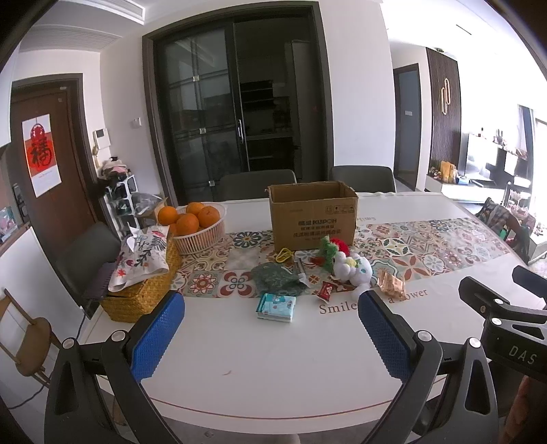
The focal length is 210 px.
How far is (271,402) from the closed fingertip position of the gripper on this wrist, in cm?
26.2

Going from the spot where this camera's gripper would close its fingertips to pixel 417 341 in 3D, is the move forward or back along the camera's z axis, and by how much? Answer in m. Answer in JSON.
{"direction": "back", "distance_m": 0.070}

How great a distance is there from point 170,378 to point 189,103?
1.903m

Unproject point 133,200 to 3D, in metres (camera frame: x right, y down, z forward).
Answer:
(-1.297, -0.299, 1.667)

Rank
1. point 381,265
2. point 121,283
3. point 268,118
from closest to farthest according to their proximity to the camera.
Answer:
1. point 121,283
2. point 381,265
3. point 268,118

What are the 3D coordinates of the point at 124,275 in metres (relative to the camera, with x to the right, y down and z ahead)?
(-0.301, 0.089, 0.349)

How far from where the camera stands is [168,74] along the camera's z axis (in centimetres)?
130.5

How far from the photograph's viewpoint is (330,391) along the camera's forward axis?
0.254 metres

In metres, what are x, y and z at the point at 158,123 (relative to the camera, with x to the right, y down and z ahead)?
(-1.004, -0.973, 1.494)

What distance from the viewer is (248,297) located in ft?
1.498

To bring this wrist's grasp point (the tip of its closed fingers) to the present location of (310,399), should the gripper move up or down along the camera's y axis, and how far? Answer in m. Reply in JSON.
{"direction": "down", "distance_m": 0.227}

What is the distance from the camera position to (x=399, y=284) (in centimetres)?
39.7

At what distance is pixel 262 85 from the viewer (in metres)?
1.527

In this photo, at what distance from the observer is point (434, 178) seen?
2135mm

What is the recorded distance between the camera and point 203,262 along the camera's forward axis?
1.902 feet

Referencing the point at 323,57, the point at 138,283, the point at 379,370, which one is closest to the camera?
the point at 379,370

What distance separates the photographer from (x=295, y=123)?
1690 mm

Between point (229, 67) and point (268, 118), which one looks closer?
point (229, 67)

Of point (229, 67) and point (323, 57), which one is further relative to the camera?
point (229, 67)

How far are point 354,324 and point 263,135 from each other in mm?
1826

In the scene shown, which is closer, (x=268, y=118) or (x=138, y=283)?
(x=138, y=283)

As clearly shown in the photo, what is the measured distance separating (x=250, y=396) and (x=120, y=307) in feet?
1.094

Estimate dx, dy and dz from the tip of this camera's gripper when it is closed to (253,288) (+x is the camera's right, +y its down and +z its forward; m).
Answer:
(-0.041, 0.097, 0.349)

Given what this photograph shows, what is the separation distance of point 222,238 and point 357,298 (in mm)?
457

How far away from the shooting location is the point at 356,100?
134.4 centimetres

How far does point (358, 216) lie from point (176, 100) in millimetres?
1751

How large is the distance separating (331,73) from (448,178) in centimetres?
208.3
